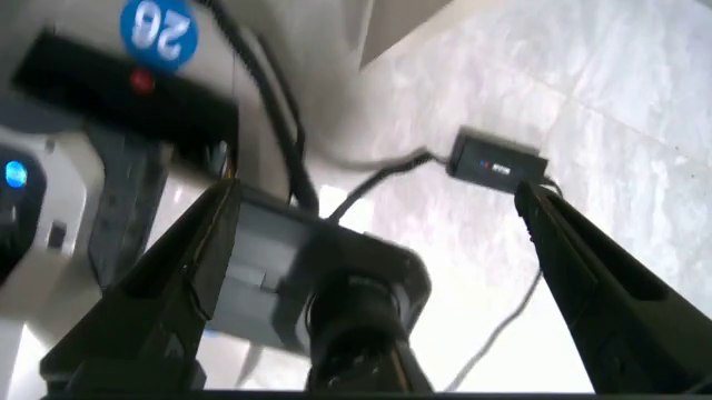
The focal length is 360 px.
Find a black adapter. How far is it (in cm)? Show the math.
Pixel: (493, 162)
Opposite edges: (453, 150), (543, 177)
Apparent size = √((543 - 453)² + (177 - 150)²) = 94 px
Actual size ≈ 21.0 cm
Depth = focal length · actual size / apparent size = 360 · 21.0 / 94 = 80.4 cm
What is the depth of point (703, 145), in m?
0.862
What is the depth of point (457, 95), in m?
0.782
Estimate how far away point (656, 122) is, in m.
0.837
